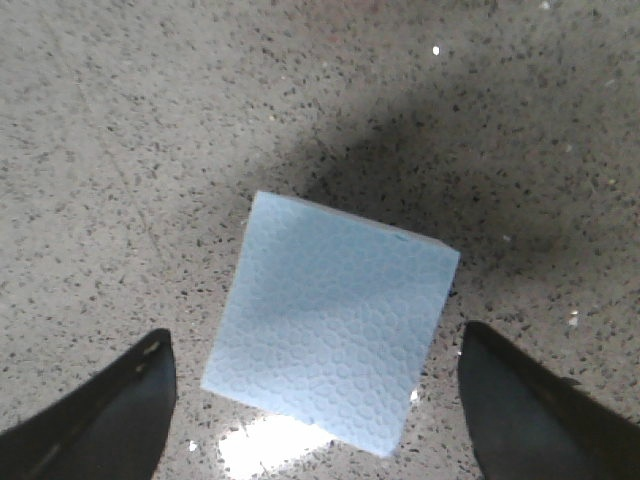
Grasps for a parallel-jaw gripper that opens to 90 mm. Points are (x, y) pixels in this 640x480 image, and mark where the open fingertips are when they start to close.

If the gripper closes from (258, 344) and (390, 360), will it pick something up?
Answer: No

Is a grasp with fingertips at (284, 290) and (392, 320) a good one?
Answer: No

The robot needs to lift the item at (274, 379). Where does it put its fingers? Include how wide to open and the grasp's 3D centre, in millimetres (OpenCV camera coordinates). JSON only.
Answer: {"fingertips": [[227, 268], [455, 345]], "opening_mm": 81, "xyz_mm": [7, 26, 167]}

